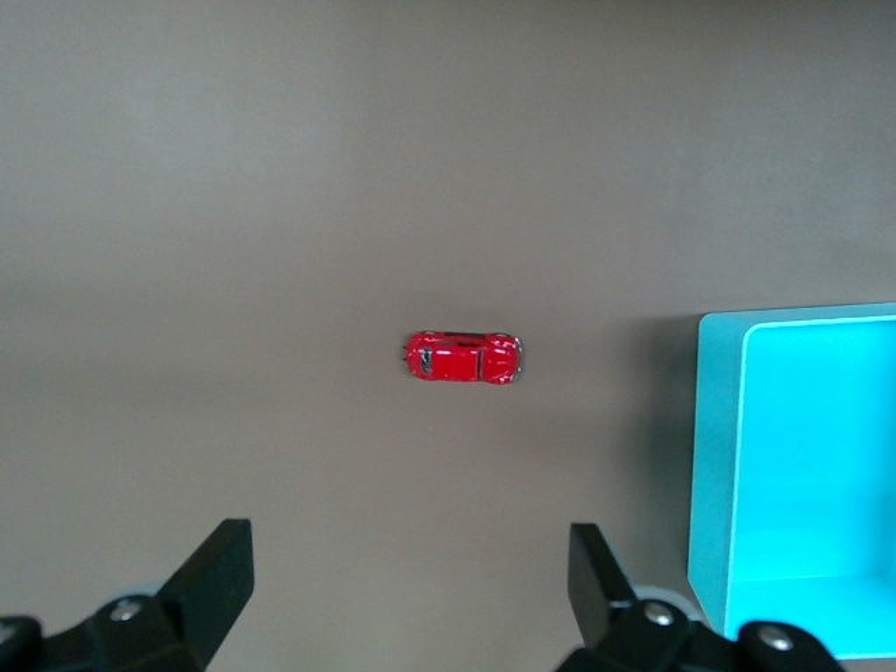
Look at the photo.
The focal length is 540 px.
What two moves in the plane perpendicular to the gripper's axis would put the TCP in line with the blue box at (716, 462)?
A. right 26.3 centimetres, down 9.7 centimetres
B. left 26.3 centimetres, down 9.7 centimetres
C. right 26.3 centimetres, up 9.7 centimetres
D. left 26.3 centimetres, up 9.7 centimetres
A
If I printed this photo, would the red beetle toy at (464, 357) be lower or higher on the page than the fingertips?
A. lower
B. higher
B
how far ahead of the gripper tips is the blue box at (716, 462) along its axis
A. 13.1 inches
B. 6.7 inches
A
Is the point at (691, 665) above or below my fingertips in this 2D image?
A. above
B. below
B
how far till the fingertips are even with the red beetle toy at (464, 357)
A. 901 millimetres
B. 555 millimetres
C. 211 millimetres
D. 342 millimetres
D
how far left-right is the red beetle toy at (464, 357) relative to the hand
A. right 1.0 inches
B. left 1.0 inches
A
